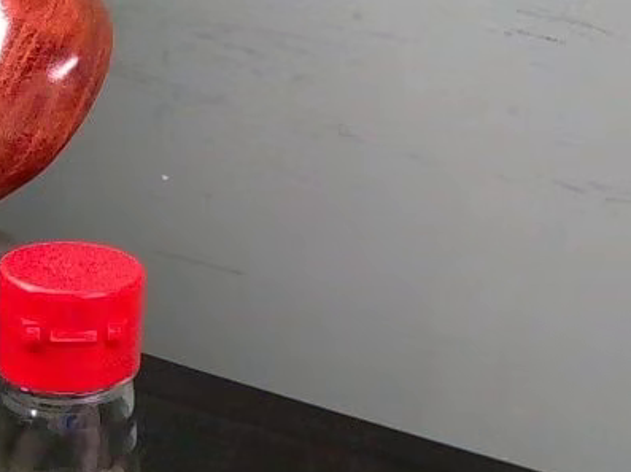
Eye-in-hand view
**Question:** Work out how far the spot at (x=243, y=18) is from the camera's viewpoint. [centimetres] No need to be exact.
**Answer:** It's about 65 cm away.

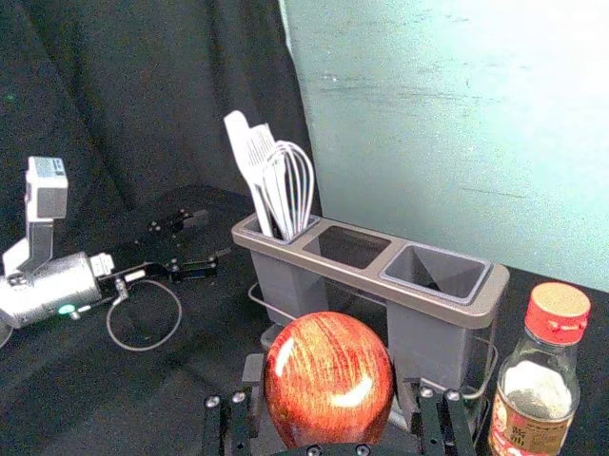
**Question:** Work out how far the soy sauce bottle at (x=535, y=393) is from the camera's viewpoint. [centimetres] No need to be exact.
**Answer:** It's about 24 cm away.

